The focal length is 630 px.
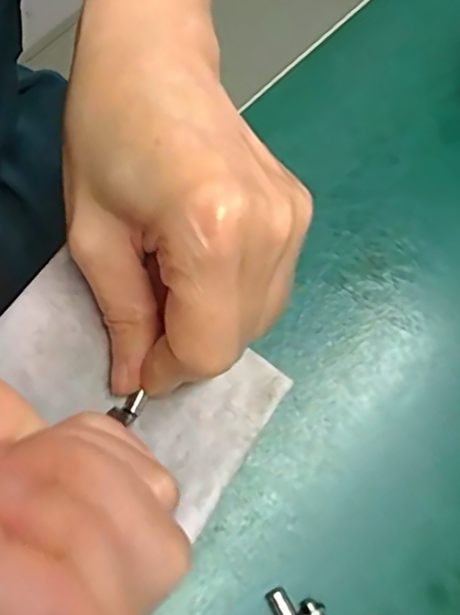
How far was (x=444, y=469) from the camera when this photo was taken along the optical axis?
21.6 centimetres

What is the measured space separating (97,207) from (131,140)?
0.072ft

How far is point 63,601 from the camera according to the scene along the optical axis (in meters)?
0.082

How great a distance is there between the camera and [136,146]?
164 mm

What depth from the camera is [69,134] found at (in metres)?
0.181

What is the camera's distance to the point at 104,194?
0.555ft

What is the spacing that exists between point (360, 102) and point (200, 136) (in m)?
0.107

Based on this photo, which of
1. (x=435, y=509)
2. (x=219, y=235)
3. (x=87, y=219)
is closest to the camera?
(x=219, y=235)

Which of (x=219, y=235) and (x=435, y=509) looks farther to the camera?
(x=435, y=509)

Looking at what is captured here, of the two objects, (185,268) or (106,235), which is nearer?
(185,268)

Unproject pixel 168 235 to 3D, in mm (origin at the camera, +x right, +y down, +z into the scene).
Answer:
(-16, -18, 156)

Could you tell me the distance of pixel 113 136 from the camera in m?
0.168

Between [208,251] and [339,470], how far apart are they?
0.309 ft

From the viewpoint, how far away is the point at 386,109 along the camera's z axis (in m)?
0.253

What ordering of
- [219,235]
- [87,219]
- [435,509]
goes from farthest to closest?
[435,509] > [87,219] > [219,235]

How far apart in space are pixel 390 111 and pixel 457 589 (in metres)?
0.169

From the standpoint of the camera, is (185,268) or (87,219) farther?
(87,219)

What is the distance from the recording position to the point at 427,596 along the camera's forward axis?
197 mm

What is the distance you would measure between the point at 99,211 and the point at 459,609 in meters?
0.159

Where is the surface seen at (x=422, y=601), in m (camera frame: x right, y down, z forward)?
(0.056, 0.088, 0.196)

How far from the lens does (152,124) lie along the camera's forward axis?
16.6 centimetres

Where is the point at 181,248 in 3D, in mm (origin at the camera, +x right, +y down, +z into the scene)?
(-12, -15, 155)

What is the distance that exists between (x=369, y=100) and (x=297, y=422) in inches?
5.06
